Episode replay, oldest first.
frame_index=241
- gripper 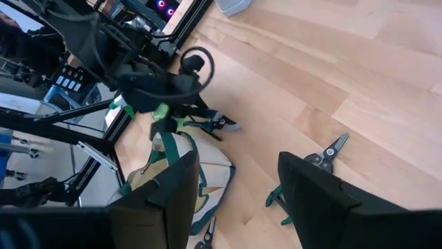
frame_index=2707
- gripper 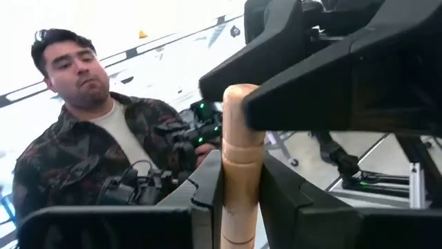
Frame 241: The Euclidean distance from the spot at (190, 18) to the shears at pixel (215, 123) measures 42.1 centimetres.
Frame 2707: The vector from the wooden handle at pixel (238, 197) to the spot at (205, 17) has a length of 329.7 centimetres.
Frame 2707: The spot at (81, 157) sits 60.6 centimetres from the camera.
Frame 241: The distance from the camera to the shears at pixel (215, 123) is 48.1 centimetres.
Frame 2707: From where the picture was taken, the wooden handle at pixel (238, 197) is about 9.1 centimetres away.
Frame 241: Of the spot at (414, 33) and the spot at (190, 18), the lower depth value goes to the spot at (414, 33).
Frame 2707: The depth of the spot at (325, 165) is 308.2 centimetres.
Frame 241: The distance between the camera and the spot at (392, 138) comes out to 29.9 centimetres.
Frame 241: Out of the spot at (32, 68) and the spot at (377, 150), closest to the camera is the spot at (377, 150).
